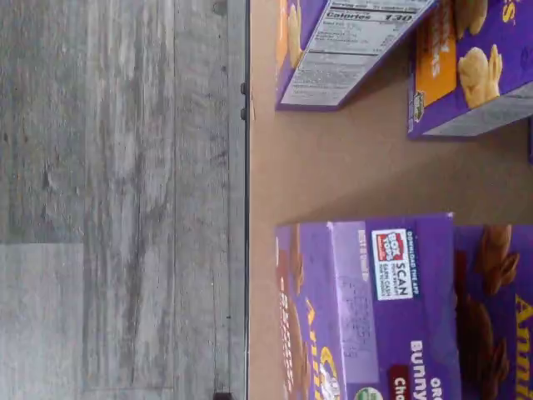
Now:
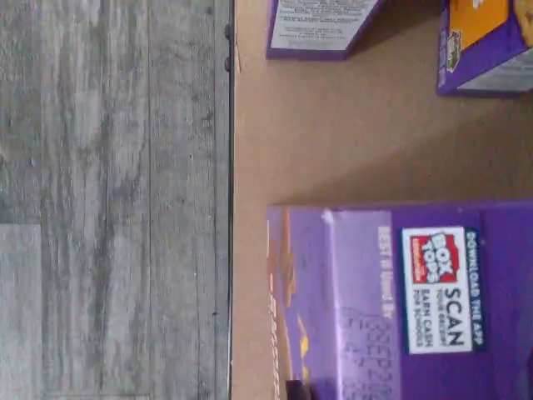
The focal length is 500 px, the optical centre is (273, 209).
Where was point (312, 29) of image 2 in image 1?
[314, 92]
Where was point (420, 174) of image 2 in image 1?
[396, 200]
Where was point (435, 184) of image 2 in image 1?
[408, 207]
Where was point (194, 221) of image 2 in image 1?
[211, 239]
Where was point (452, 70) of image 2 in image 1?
[418, 120]
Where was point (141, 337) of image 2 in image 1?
[167, 338]
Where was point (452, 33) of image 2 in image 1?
[417, 93]
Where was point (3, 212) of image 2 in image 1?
[51, 233]
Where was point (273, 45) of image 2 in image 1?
[282, 101]
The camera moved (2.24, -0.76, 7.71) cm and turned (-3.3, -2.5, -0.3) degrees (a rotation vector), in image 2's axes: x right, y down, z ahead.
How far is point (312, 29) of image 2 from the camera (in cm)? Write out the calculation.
Match in image 1: (314, 92)
Lens distortion: small
Without the rotation = (314, 92) rotated by (3.3, 2.5, 0.3) degrees = (338, 61)
Disparity in y = 61 - 29 = 32 px
Pixels from centre = 61 - 209 = -148 px
Depth = (focal length × move down - pixels from centre × move ahead) / disparity = (500 × (-0.76) - (-148) × 7.71) / 32 = (-380 - (-1141.08)) / 32 = 761.08 / 32 = 23.8 cm
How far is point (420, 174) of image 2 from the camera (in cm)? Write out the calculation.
Match in image 1: (396, 200)
Lens distortion: small
Without the rotation = (396, 200) rotated by (3.3, 2.5, 0.3) degrees = (420, 172)
Disparity in y = 172 - 174 = -2 px, too small to triangulate
Depth ≈ 30.7 cm
